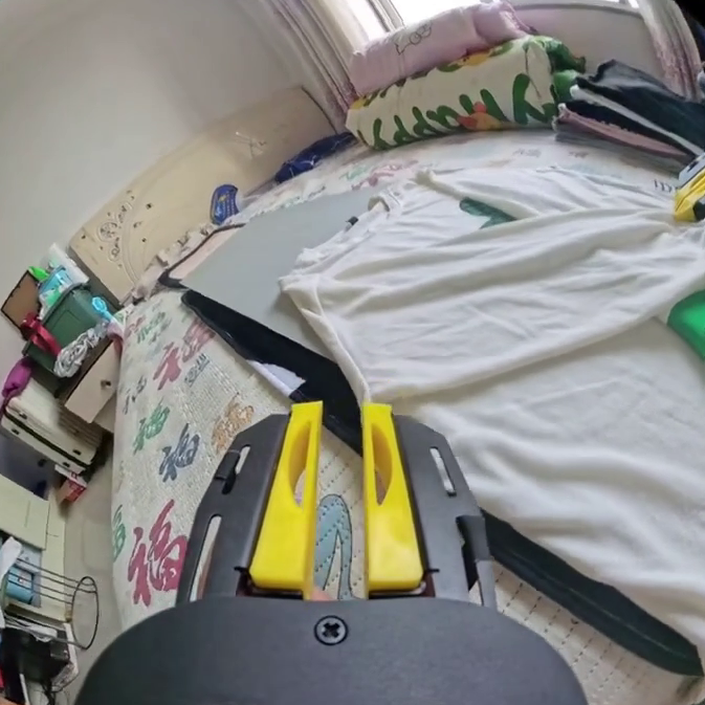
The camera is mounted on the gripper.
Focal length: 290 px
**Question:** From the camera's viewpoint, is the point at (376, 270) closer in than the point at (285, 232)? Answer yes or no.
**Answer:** yes

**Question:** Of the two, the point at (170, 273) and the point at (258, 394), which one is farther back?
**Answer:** the point at (170, 273)

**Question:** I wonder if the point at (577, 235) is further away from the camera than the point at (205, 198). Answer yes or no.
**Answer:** no

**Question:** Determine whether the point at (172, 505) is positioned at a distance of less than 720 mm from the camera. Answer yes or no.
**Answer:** yes

